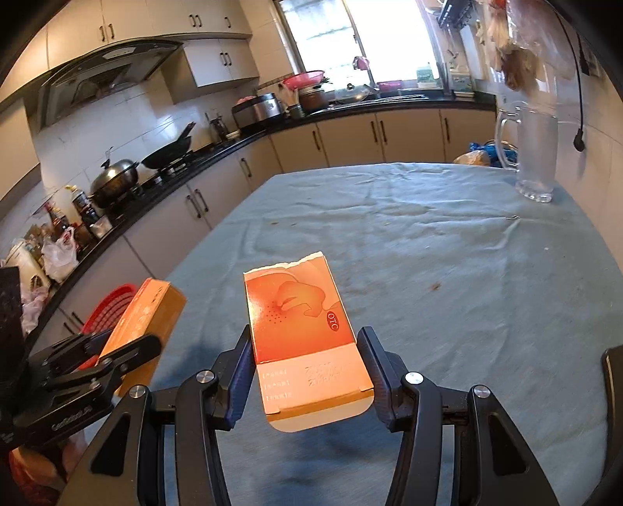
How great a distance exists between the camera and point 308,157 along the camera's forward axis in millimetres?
1437

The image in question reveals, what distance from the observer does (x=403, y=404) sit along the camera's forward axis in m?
0.068

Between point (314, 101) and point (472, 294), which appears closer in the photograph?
point (472, 294)

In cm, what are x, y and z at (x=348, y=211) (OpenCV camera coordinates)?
(6.2, -8.4, 34.3)

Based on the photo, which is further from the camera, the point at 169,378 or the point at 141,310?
the point at 169,378

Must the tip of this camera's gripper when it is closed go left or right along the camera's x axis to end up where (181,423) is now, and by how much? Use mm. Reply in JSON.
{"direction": "left", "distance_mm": 39}

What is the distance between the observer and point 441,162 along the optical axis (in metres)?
1.095

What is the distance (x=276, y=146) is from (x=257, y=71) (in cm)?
89.9

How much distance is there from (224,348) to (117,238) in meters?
0.820

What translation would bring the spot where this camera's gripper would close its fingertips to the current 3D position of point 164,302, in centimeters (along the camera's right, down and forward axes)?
(-11.2, -1.0, 3.2)

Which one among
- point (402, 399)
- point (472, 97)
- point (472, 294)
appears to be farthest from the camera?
point (472, 97)

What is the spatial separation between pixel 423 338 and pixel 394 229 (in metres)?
0.157

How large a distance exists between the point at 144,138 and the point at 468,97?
6.965 feet

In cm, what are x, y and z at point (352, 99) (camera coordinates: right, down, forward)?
(35.3, -130.7, 147.3)

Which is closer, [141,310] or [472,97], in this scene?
[141,310]

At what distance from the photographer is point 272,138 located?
4.687ft

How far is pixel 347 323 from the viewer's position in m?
0.110

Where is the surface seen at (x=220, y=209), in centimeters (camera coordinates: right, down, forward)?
(-44.9, -30.8, 116.3)

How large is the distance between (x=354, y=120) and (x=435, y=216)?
1.174 meters

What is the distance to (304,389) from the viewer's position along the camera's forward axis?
0.286 ft

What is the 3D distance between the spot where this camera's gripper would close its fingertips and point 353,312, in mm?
90

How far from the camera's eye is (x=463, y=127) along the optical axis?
0.897m

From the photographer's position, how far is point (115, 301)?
0.392 m

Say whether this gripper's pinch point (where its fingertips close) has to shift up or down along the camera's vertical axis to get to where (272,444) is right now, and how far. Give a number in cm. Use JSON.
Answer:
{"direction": "down", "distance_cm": 8.9}

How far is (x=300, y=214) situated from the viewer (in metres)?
0.379

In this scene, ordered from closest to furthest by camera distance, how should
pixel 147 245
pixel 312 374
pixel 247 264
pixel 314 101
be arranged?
pixel 312 374
pixel 247 264
pixel 147 245
pixel 314 101

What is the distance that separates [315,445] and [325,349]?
0.295 feet
